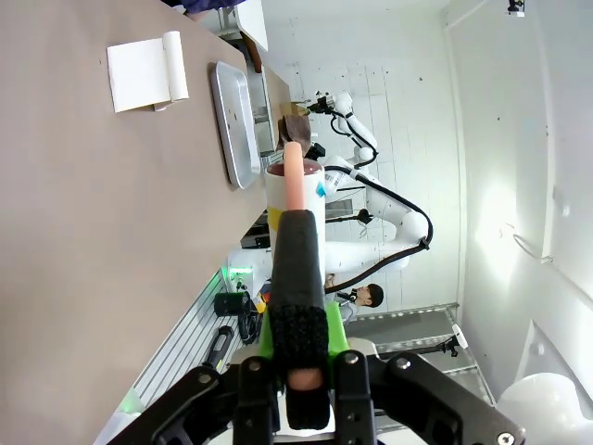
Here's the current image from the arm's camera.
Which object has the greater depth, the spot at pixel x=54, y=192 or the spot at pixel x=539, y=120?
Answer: The spot at pixel x=539, y=120.
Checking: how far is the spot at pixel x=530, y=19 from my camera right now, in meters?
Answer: 1.63 m.
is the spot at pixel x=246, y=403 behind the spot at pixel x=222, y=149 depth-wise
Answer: No.
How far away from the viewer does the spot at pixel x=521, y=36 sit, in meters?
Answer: 1.84 m.
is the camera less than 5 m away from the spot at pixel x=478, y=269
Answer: Yes.
